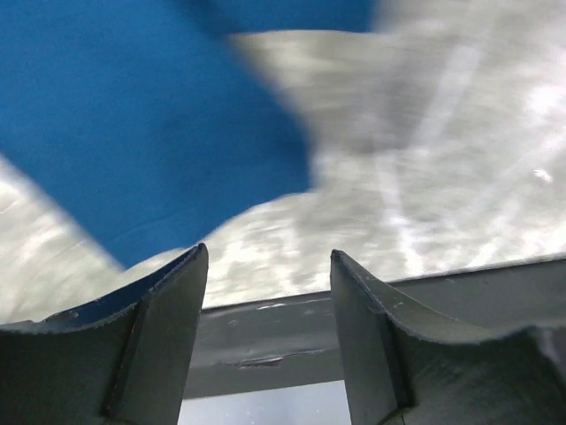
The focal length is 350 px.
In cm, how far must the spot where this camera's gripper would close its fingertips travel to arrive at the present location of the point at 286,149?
6.8

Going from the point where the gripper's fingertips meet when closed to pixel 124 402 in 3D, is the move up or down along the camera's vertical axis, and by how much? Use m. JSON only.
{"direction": "down", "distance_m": 0.023}

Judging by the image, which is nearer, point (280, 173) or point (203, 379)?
point (280, 173)

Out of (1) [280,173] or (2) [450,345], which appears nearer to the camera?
(2) [450,345]

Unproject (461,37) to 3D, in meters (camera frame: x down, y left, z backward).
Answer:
(-0.083, -0.084, -0.160)

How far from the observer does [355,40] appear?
0.160 meters

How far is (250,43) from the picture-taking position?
6.27 inches

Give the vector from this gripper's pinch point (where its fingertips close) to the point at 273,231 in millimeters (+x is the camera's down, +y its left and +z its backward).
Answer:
(-7, -1, -78)

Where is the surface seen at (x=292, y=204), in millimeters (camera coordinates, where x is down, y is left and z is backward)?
(-7, -7, -214)

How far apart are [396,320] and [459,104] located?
14.7cm

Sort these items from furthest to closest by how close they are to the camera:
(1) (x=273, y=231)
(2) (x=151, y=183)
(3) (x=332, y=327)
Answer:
(3) (x=332, y=327)
(1) (x=273, y=231)
(2) (x=151, y=183)

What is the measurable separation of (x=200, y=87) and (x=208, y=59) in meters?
0.013

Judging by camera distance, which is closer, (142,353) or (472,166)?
(142,353)

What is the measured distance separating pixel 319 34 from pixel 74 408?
0.162m

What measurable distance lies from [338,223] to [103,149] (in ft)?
0.472

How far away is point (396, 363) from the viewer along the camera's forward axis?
0.066 m

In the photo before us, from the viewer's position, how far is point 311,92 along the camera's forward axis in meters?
0.174

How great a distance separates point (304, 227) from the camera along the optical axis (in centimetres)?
22.5

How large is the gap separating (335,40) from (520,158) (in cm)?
12.9

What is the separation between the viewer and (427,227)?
22.8 centimetres

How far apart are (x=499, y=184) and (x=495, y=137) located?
33 millimetres

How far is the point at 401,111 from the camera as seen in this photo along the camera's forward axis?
18.0 cm

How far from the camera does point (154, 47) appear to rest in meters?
0.155

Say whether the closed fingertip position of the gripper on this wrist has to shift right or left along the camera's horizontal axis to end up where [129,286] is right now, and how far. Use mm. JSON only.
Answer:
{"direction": "left", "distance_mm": 37}

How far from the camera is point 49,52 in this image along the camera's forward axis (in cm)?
15.6

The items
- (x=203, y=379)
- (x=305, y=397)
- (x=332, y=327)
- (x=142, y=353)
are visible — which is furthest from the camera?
(x=305, y=397)

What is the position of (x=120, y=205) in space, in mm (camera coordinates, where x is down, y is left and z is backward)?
(-5, 98, -209)
